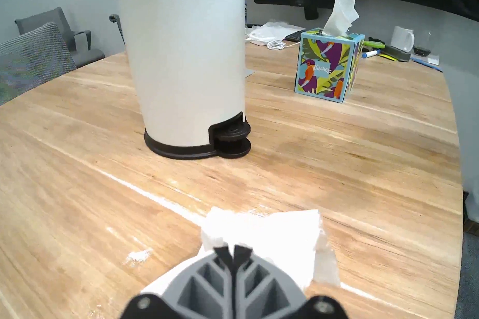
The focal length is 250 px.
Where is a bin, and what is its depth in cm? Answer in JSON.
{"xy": [184, 49], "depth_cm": 28.5}
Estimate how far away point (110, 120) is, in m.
0.491
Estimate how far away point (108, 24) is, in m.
1.830
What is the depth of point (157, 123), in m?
0.364
